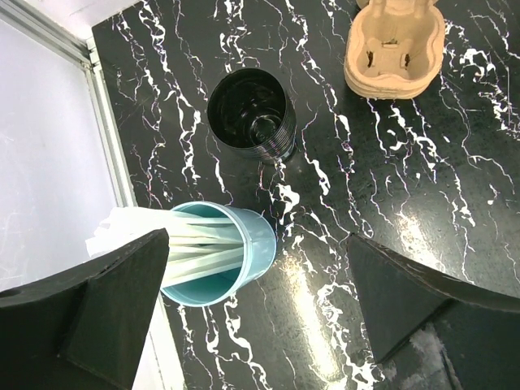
### For the gripper to line itself up with the teal cup at pixel (208, 290), does it need to move left or right? Return JSON.
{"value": "left"}

### If the goal is clearance from the black cup at pixel (252, 117), is the correct sideways move for the gripper right or left? Return JSON.
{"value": "right"}

### To reach the teal cup at pixel (208, 290), which vertical direction in the picture must the black cup at pixel (252, 117) travel? Return JSON.
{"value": "down"}

